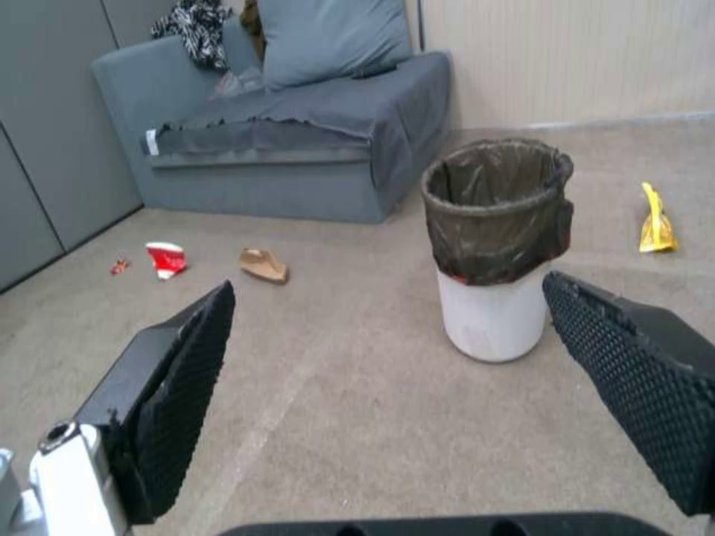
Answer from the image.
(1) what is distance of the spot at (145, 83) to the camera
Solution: About 1666 mm
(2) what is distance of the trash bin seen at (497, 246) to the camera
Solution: About 589 mm
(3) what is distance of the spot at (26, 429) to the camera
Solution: About 816 mm
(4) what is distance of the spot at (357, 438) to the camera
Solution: About 649 mm
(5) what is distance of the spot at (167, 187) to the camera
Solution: About 1676 mm
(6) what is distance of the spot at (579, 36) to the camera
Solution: About 1372 mm
